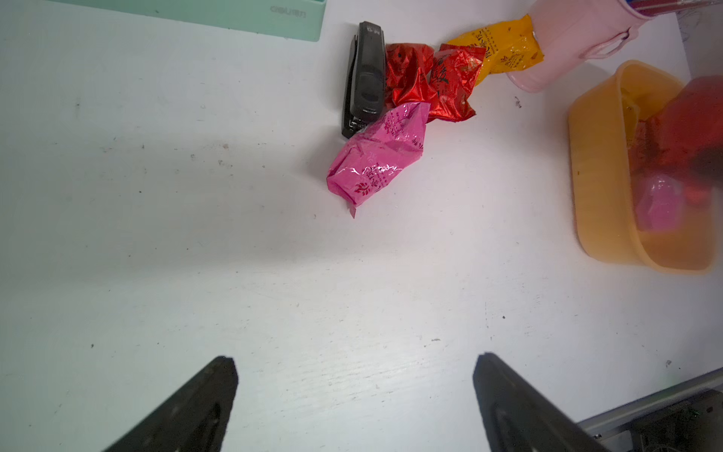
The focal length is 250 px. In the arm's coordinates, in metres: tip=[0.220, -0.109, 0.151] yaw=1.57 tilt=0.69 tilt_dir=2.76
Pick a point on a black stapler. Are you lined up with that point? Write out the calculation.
Black stapler: at (365, 80)
Spot straight below the gripper: (312, 307)
Error right in the image ≈ 0.038 m
Error up in the image ≈ 0.191 m
Image right, in the arm's axes = (cos(yaw), sin(yaw)) = (cos(1.57), sin(1.57)) = (0.001, 1.000)
Image up, in the arm's axes = (-sin(yaw), cos(yaw)) = (-1.000, 0.001)
Move = error right · image right + error up · image up = 0.038 · (0.001, 1.000) + 0.191 · (-1.000, 0.001) = (-0.191, 0.038) m
Target = tip + move = (0.220, -0.109) + (-0.191, 0.038) = (0.029, -0.071) m
Length of the move = √((-0.191)² + 0.038²) = 0.195 m
Lined up (within 0.02 m)? 0.195 ≥ 0.02, so no
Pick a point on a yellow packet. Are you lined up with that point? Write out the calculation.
Yellow packet: at (508, 40)
Spot straight below the gripper: (312, 307)
Error right in the image ≈ 0.205 m
Error up in the image ≈ 0.268 m
Image right, in the arm's axes = (cos(yaw), sin(yaw)) = (cos(1.57), sin(1.57)) = (0.001, 1.000)
Image up, in the arm's axes = (-sin(yaw), cos(yaw)) = (-1.000, 0.001)
Move = error right · image right + error up · image up = 0.205 · (0.001, 1.000) + 0.268 · (-1.000, 0.001) = (-0.268, 0.205) m
Target = tip + move = (0.220, -0.109) + (-0.268, 0.205) = (-0.048, 0.096) m
Length of the move = √((-0.268)² + 0.205²) = 0.337 m
Lined up (within 0.02 m)? 0.337 ≥ 0.02, so no
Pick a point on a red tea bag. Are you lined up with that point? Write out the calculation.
Red tea bag: at (458, 61)
Spot straight below the gripper: (312, 307)
Error right in the image ≈ 0.141 m
Error up in the image ≈ 0.232 m
Image right, in the arm's axes = (cos(yaw), sin(yaw)) = (cos(1.57), sin(1.57)) = (0.001, 1.000)
Image up, in the arm's axes = (-sin(yaw), cos(yaw)) = (-1.000, 0.001)
Move = error right · image right + error up · image up = 0.141 · (0.001, 1.000) + 0.232 · (-1.000, 0.001) = (-0.232, 0.141) m
Target = tip + move = (0.220, -0.109) + (-0.232, 0.141) = (-0.012, 0.032) m
Length of the move = √((-0.232)² + 0.141²) = 0.271 m
Lined up (within 0.02 m)? 0.271 ≥ 0.02, so no
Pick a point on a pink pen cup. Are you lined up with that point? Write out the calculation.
Pink pen cup: at (583, 30)
Spot straight below the gripper: (312, 307)
Error right in the image ≈ 0.265 m
Error up in the image ≈ 0.261 m
Image right, in the arm's axes = (cos(yaw), sin(yaw)) = (cos(1.57), sin(1.57)) = (0.001, 1.000)
Image up, in the arm's axes = (-sin(yaw), cos(yaw)) = (-1.000, 0.001)
Move = error right · image right + error up · image up = 0.265 · (0.001, 1.000) + 0.261 · (-1.000, 0.001) = (-0.261, 0.265) m
Target = tip + move = (0.220, -0.109) + (-0.261, 0.265) = (-0.041, 0.156) m
Length of the move = √((-0.261)² + 0.265²) = 0.372 m
Lined up (within 0.02 m)? 0.372 ≥ 0.02, so no
